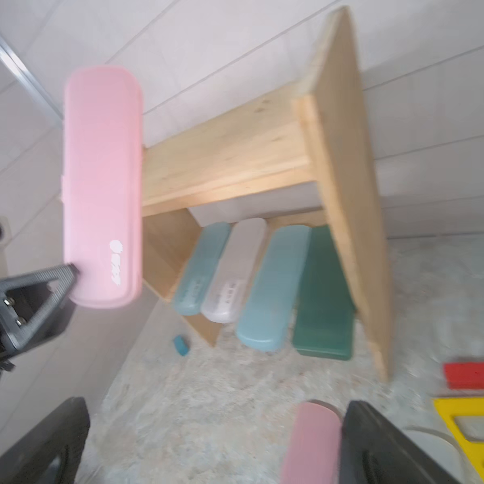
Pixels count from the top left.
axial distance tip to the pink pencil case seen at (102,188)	0.20 m
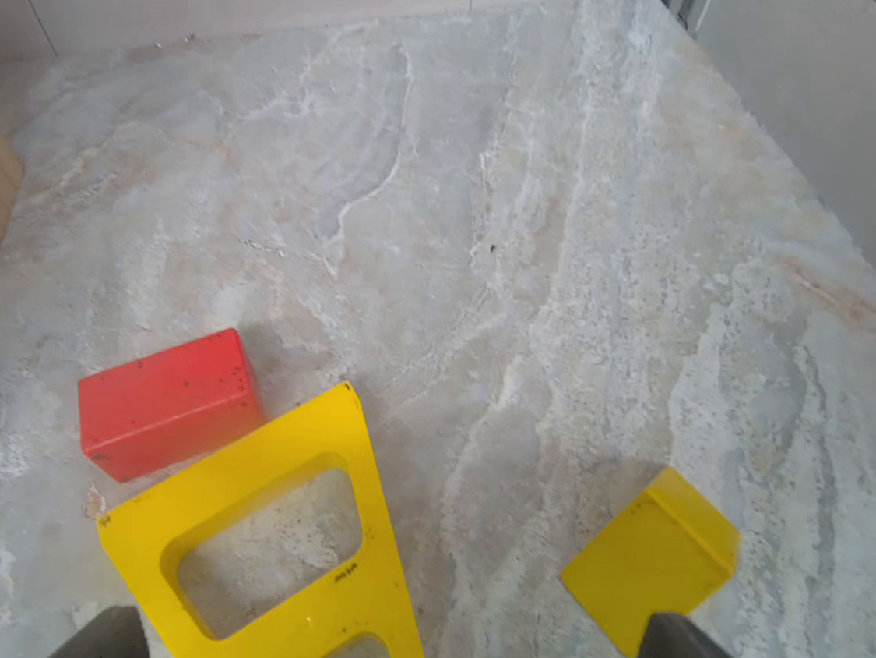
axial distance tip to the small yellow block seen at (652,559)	0.05 m
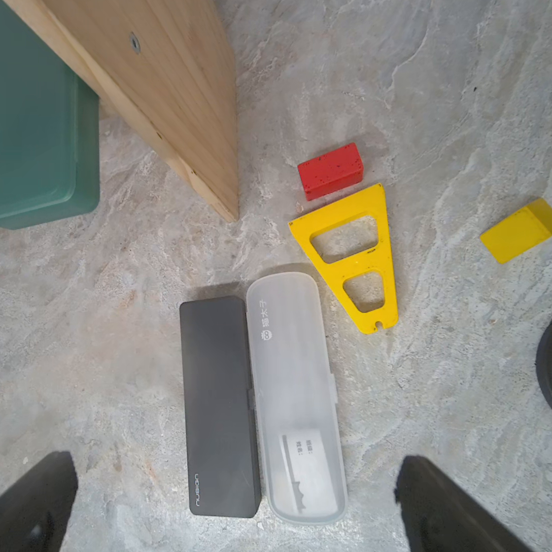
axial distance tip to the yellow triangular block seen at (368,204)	0.27 m
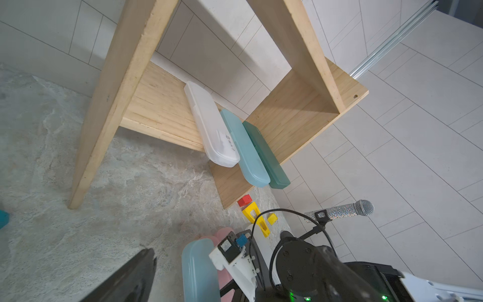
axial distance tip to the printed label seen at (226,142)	0.23 m
